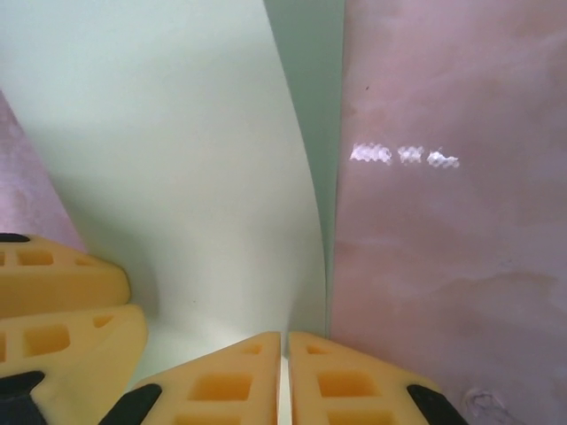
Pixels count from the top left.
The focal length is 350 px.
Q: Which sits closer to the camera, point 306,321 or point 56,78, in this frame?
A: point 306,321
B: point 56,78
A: A
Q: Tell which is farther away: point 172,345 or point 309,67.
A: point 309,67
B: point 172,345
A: B
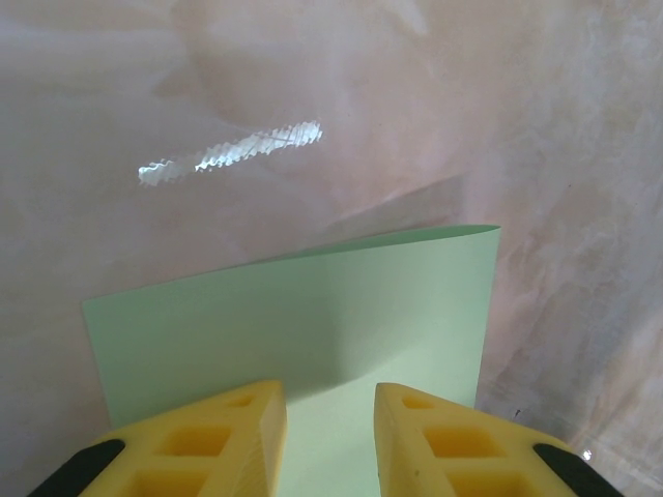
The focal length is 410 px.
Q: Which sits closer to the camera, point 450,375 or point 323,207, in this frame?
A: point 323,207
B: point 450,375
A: A
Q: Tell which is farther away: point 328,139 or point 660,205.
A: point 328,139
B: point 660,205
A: B
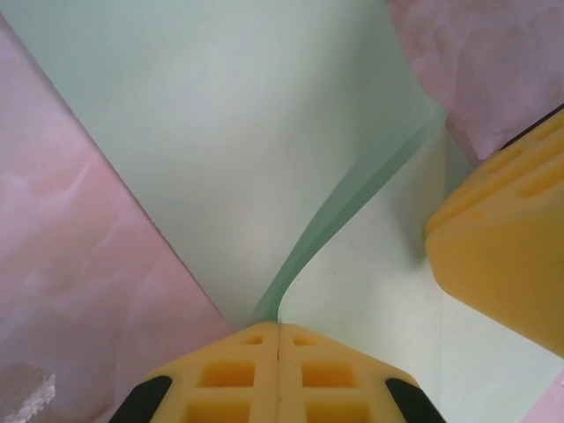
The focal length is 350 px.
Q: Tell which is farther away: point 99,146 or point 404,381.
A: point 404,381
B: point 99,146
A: B
